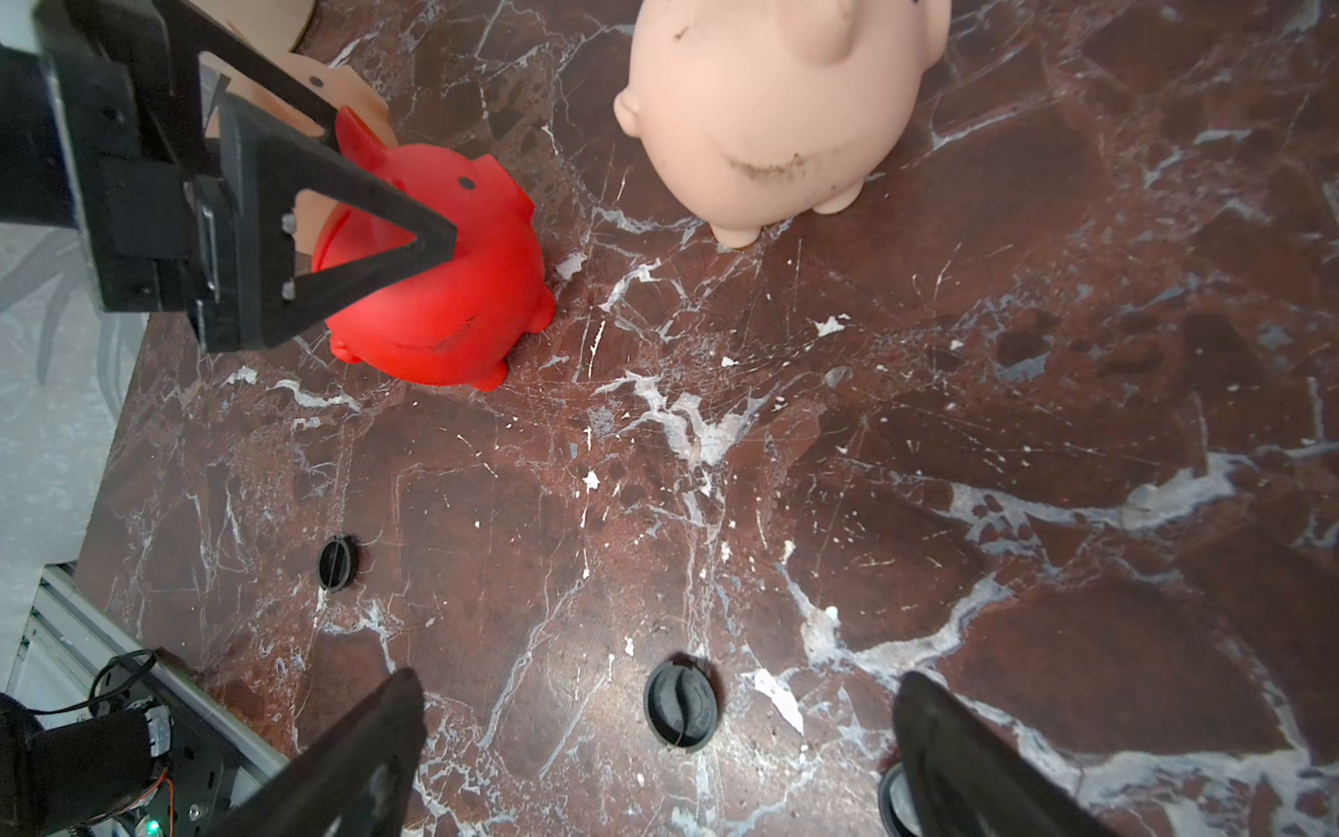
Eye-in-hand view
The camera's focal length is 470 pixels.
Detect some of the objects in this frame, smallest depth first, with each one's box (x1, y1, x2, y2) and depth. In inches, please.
1. pink piggy bank: [614, 0, 951, 248]; 6.5 in
2. black plastic cap: [644, 657, 718, 753]; 8.7 in
3. black plastic cap: [317, 535, 358, 592]; 12.8 in

